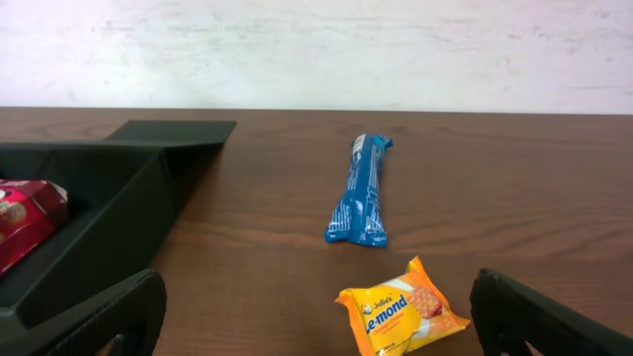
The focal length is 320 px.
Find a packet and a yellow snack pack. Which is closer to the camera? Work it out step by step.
Packet: pixel (354, 225), depth ≈ 31.1 cm
Yellow snack pack: pixel (403, 317), depth ≈ 23.1 cm
Comparison: 23.1 < 31.1
Closer: yellow snack pack
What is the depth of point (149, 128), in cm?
54.6
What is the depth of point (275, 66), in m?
0.581
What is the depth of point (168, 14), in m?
0.547
